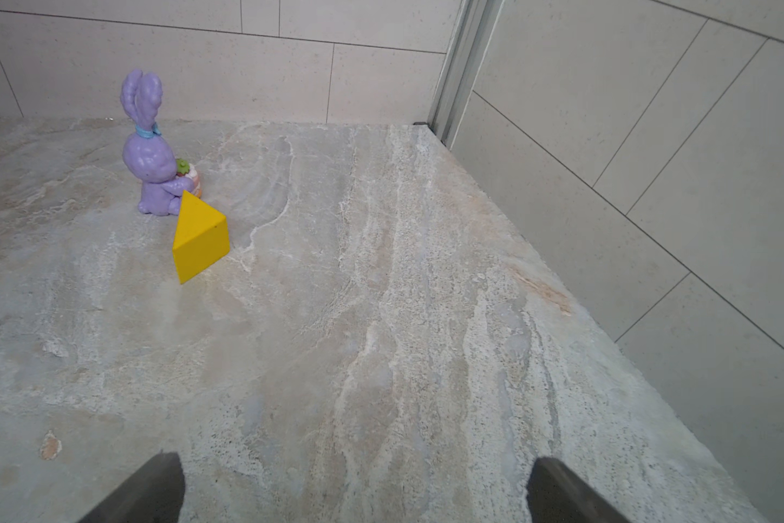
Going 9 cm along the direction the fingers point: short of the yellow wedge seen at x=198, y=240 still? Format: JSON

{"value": true}

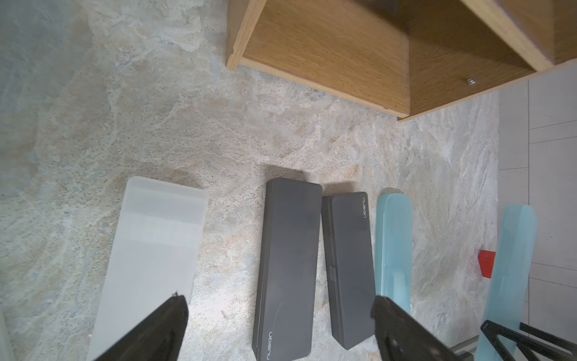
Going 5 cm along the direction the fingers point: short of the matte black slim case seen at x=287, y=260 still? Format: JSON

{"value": true}

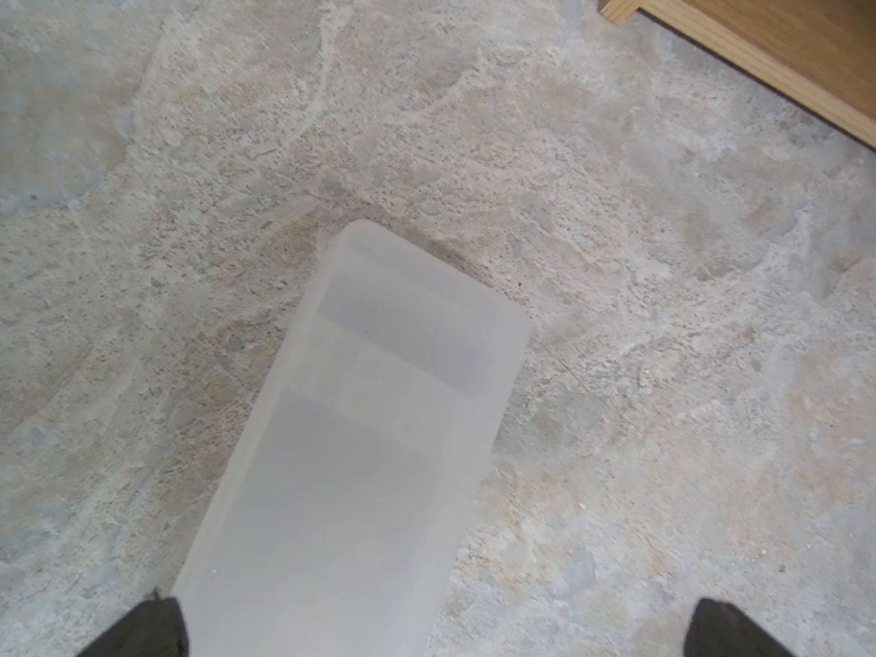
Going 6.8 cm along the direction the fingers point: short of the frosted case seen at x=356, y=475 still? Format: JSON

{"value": false}

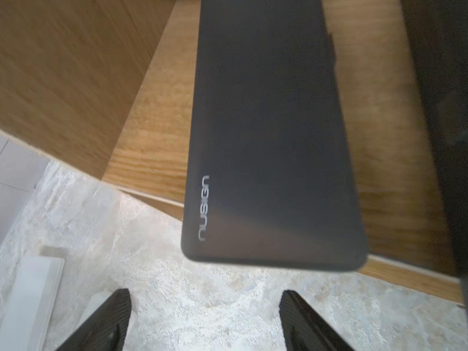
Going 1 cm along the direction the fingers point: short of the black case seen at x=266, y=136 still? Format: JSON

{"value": true}

